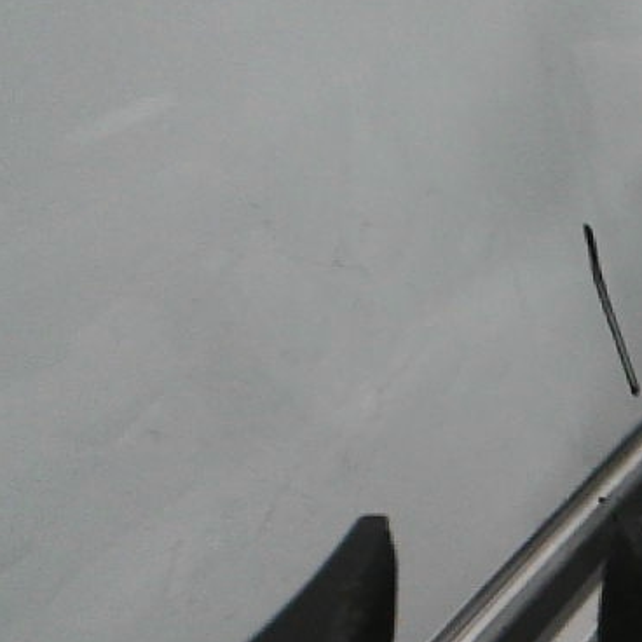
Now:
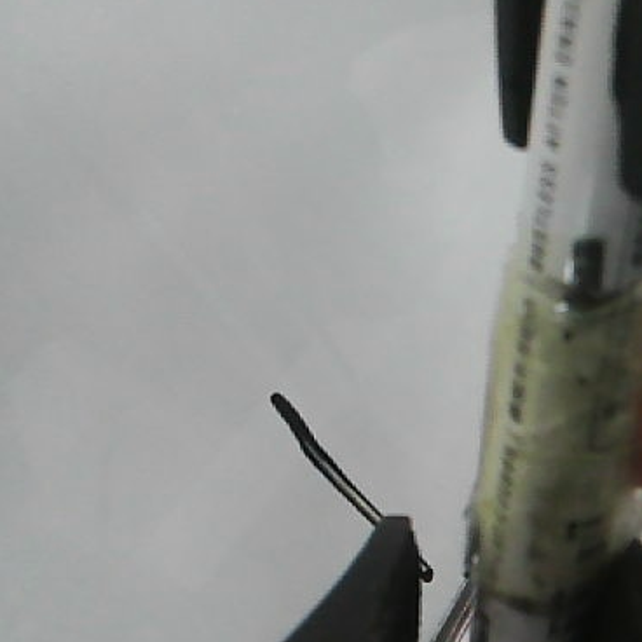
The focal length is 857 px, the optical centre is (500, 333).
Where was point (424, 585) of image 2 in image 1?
[634, 399]
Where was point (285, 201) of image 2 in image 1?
[626, 100]
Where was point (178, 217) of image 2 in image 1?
[571, 90]
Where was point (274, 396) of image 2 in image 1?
[586, 226]
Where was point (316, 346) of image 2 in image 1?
[618, 204]
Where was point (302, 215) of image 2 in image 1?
[633, 113]
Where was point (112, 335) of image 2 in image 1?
[522, 152]
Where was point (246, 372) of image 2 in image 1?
[578, 205]
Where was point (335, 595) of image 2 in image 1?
on the gripper
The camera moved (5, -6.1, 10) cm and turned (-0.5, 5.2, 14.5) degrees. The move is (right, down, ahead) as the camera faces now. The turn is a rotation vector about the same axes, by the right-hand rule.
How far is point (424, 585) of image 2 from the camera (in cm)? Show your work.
In image 1: (634, 399)
Lens distortion: small
With the camera's turn undone = (634, 399) rotated by (0.5, -5.2, -14.5) degrees = (567, 365)
Disparity in y = 365 - 585 = -220 px
Pixels from centre = 365 - 333 = 32 px
Depth = (focal length · move down - pixels from centre · move ahead) / disparity = (857 · (-6.1) - 32 · 10) / (-220) = (-5227.7 - 320) / (-220) = -5547.7 / (-220) = 25.2 cm
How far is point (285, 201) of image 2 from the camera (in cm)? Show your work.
In image 1: (626, 100)
Lens distortion: small
With the camera's turn undone = (626, 100) rotated by (0.5, -5.2, -14.5) degrees = (486, 79)
Disparity in x = 486 - 285 = 201 px
Pixels from centre = 486 - 500 = -14 px
Depth = (focal length · move right - pixels from centre · move ahead) / disparity = (857 · 5 - (-14) · 10) / 201 = (4285 - (-140)) / 201 = 4425 / 201 = 22.0 cm
